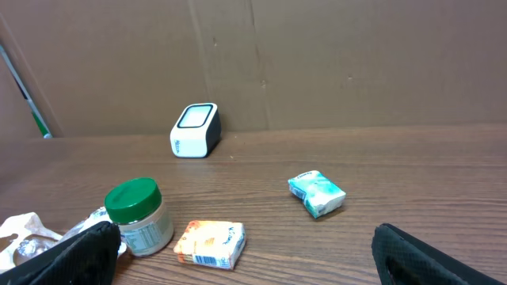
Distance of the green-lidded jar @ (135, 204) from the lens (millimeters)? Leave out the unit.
305

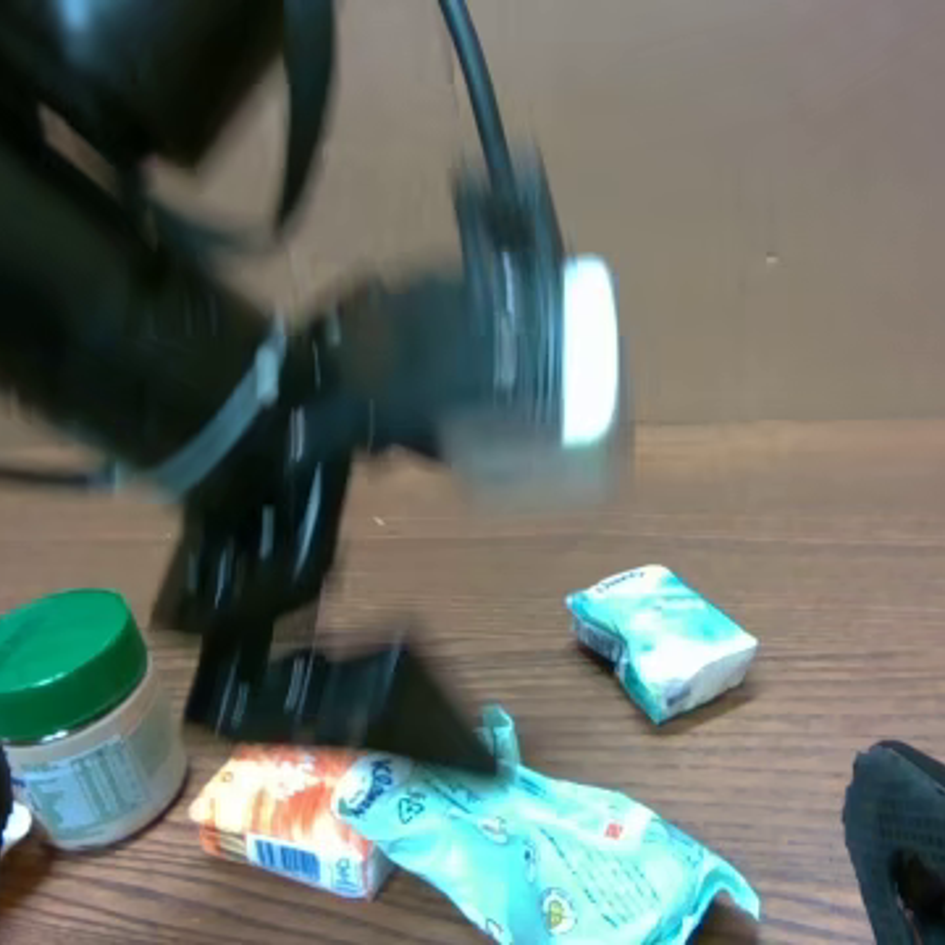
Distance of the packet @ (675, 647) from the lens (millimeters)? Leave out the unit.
347

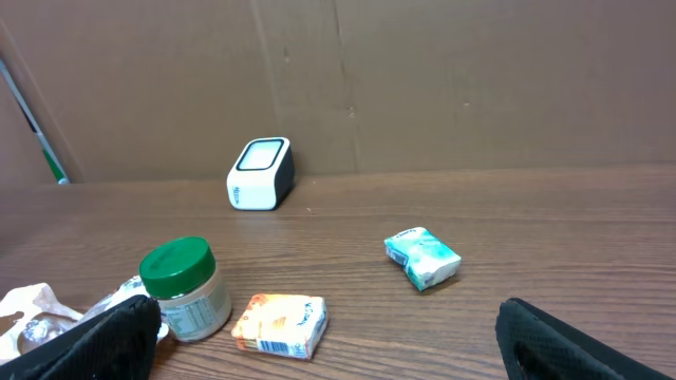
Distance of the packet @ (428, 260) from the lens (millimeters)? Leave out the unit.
346

